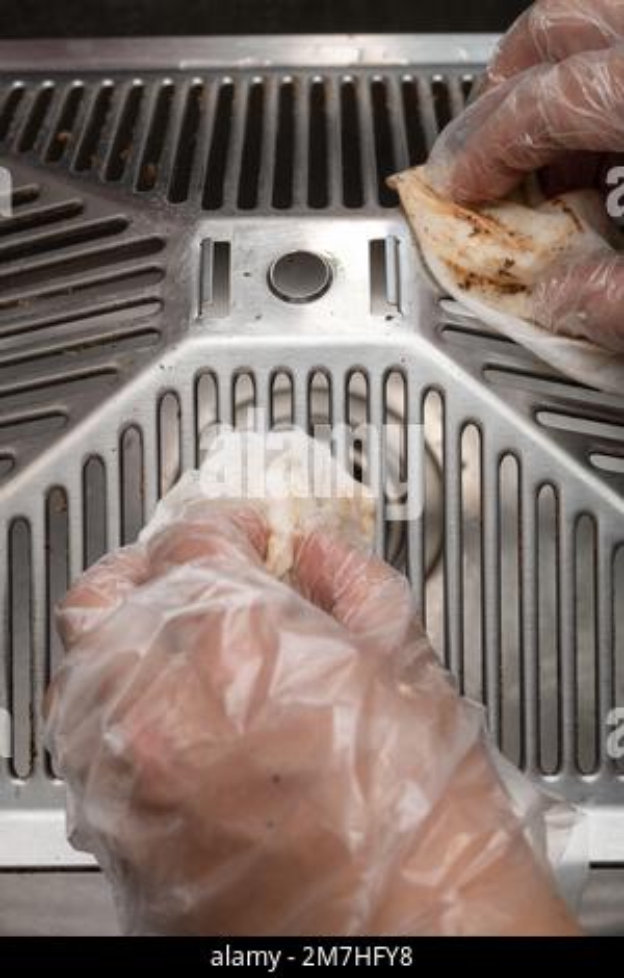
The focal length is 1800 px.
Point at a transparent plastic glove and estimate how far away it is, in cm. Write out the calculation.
Position in the image: (277, 750)
Edge pixels: (69, 596), (560, 933)
Size in the image = √((560 − 69)² + (933 − 596)²) = 596 px
True size ≈ 15.3 cm
Depth = focal length × true size / size in the image = 1800 × 15.3 / 596 = 46.2 cm
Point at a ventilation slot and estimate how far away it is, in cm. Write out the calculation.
Position in the image: (510, 612)
Edge pixels: (508, 456), (514, 762)
Size in the image = √((514 − 508)² + (762 − 456)²) = 306 px
True size ≈ 9.8 cm
Depth = focal length × true size / size in the image = 1800 × 9.8 / 306 = 57.6 cm
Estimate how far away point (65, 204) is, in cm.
61.3
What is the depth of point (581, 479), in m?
0.584
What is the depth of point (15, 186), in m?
0.618
